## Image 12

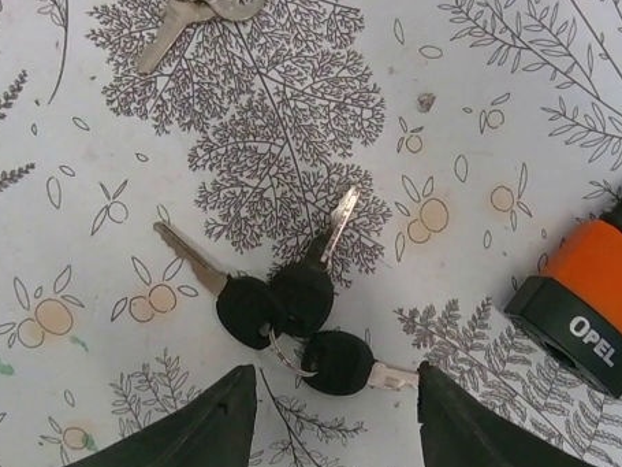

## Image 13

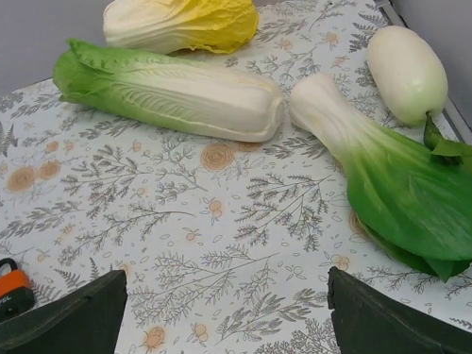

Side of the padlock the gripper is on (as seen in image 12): left
